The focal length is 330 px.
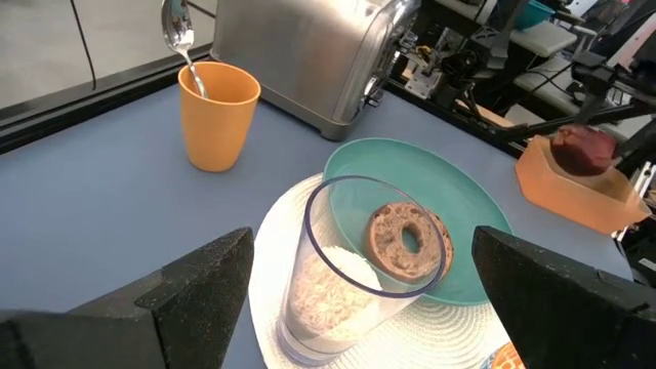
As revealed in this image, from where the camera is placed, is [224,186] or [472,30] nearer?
[224,186]

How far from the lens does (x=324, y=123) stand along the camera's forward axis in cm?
48.7

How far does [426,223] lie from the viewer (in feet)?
0.694

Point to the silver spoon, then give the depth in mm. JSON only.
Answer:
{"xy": [180, 37], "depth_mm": 317}

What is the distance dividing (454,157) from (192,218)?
1.484ft

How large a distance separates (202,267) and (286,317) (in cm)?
18.3

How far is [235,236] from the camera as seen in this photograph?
0.098 meters

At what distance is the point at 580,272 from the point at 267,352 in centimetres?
24.8

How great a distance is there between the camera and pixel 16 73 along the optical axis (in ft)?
5.351

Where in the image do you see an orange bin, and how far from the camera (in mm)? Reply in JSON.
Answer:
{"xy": [571, 185], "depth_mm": 525}

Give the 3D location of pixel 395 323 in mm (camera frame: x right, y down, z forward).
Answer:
(62, 130, 317)

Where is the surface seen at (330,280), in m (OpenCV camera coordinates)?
(0.000, 0.047, 0.169)

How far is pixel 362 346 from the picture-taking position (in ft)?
0.952

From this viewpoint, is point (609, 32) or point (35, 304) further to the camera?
point (609, 32)

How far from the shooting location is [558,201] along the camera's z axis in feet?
1.813

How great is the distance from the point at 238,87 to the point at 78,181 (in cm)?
18.5

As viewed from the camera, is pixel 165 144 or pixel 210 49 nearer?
pixel 165 144

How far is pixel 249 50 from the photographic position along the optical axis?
0.470 meters

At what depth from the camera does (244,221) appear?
35.2cm
